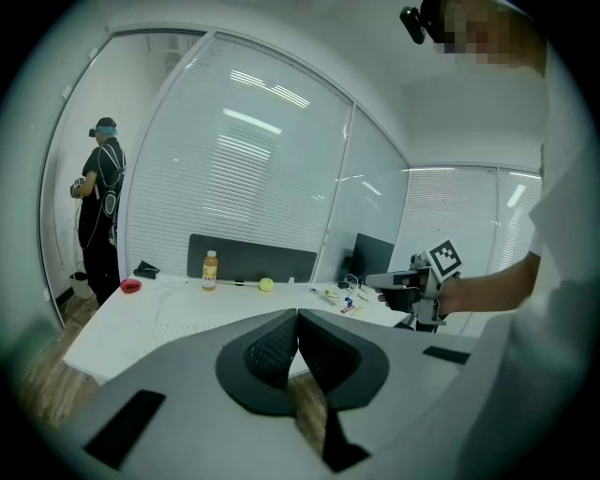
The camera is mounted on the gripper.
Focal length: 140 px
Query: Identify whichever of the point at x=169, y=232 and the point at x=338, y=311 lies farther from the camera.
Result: The point at x=338, y=311.
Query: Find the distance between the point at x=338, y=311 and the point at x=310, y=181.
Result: 80.2 cm.
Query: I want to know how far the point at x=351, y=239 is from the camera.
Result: 115.8 cm.
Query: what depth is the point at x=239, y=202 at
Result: 69.0 cm.
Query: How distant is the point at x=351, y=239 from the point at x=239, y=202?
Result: 90.2 cm.
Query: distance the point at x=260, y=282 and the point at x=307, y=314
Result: 72.9 cm.
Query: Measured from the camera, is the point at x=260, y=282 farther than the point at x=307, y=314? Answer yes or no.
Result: Yes.
